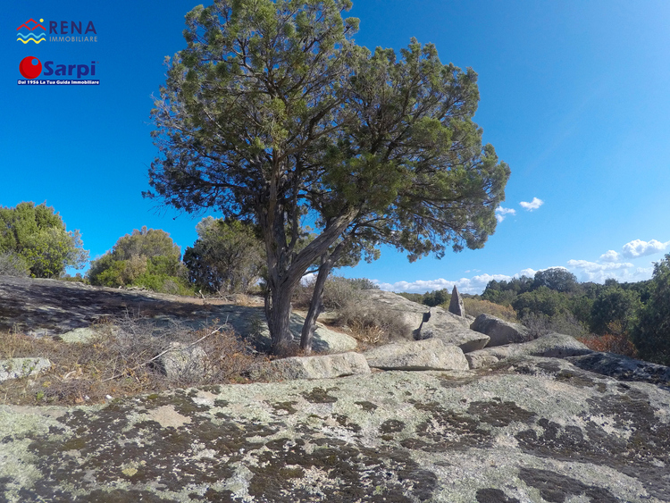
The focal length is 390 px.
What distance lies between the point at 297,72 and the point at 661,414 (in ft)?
25.0

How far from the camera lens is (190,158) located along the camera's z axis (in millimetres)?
10234

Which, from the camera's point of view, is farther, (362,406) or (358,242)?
(358,242)

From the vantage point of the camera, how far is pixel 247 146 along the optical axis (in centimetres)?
840

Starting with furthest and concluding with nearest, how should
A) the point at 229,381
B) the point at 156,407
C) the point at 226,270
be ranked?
1. the point at 226,270
2. the point at 229,381
3. the point at 156,407

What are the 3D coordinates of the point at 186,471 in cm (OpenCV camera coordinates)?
(-72, 106, 187)

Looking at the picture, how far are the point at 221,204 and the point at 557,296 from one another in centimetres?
3017

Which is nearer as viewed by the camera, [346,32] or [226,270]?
[346,32]

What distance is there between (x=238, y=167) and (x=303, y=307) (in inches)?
291

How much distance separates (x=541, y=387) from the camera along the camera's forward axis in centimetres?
369

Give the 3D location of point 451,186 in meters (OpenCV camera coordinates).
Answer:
(2.69, -1.50, 8.95)

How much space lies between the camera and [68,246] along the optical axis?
1065 inches

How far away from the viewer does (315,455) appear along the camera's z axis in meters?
2.20

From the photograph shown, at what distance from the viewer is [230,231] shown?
21.1 metres

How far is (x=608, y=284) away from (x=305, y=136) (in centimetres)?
3734

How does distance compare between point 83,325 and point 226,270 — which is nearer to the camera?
point 83,325

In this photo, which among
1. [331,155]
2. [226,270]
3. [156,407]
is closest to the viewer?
[156,407]

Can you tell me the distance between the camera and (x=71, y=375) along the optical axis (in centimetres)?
327

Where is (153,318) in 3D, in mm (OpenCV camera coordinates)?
(-4685, 1727, 10008)

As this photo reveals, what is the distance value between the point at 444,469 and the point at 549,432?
54.7 inches

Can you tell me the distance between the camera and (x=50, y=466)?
1759mm

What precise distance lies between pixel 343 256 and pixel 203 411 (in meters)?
10.5

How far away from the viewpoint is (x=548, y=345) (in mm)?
7453
